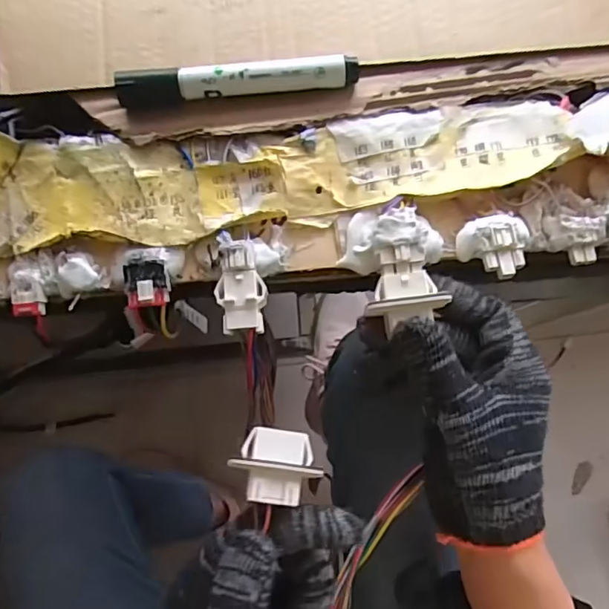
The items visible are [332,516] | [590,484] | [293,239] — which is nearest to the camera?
[332,516]

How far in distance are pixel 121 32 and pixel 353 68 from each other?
0.14 m

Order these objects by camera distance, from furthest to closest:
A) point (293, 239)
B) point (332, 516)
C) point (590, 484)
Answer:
point (590, 484)
point (293, 239)
point (332, 516)

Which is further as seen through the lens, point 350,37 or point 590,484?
point 590,484

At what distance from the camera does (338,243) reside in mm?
291

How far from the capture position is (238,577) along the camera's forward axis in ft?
0.73

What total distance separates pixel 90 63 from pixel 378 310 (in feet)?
0.71

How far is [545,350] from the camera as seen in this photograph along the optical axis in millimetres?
1077

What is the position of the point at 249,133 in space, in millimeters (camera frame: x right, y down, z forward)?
(-30, -96, 296)

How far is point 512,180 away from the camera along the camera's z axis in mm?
288

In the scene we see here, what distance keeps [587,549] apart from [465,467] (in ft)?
3.14

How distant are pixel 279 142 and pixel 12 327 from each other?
875mm

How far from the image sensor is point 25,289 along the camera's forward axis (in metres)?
0.28

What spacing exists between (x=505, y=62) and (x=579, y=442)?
0.94 m

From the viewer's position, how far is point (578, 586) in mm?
983

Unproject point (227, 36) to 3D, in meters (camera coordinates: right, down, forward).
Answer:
(-0.045, -0.157, 0.309)

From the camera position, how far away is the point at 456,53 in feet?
1.03

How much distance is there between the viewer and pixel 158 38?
308 mm

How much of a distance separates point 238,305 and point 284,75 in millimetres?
131

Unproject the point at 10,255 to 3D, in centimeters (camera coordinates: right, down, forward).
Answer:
(-15.8, -2.6, 28.5)

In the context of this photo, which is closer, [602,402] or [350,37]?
[350,37]

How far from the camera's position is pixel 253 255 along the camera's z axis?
0.900 feet

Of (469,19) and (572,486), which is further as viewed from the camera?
(572,486)
